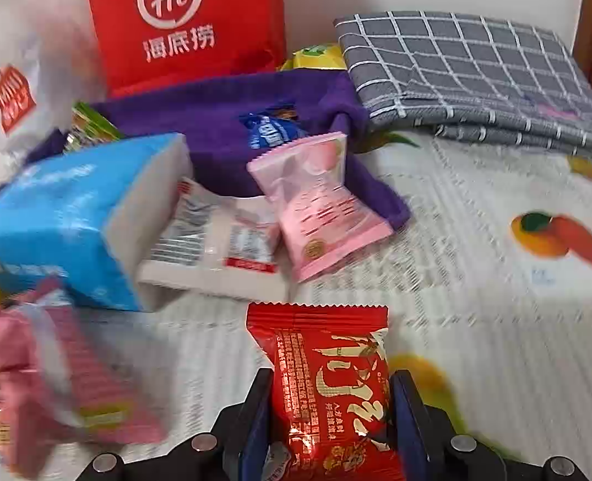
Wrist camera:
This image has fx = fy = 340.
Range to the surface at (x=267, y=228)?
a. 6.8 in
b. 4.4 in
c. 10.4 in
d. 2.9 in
a
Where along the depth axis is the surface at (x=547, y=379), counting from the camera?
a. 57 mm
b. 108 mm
b
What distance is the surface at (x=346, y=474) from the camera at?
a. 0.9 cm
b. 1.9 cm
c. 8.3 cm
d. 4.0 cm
c
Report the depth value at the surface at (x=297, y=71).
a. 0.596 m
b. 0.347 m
b
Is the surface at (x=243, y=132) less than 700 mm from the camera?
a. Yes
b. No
a
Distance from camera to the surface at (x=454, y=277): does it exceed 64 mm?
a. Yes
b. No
a
